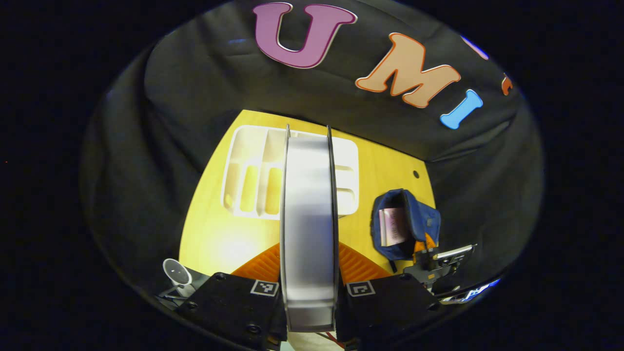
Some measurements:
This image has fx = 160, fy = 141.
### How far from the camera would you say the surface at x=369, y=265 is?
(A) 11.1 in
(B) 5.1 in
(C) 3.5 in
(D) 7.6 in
C

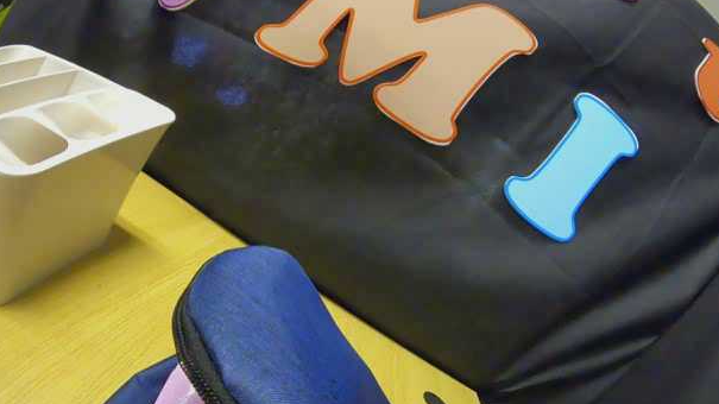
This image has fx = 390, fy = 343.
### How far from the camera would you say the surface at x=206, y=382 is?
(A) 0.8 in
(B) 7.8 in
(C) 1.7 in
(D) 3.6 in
D

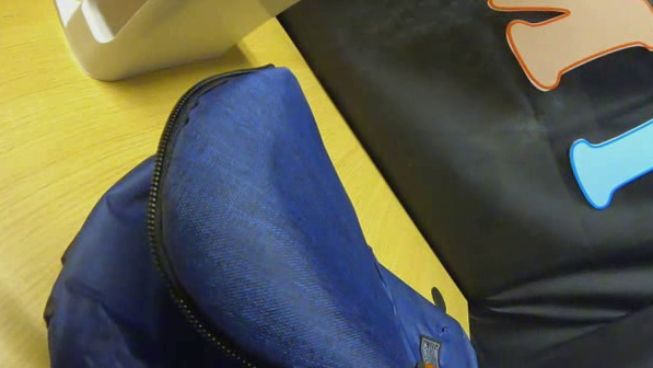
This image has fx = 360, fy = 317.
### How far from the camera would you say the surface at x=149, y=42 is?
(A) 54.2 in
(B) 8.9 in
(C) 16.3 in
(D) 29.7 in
B

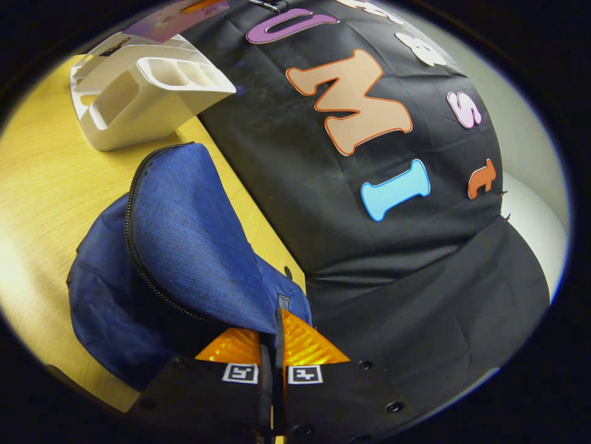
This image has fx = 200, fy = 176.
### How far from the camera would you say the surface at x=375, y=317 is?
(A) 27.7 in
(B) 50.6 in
A

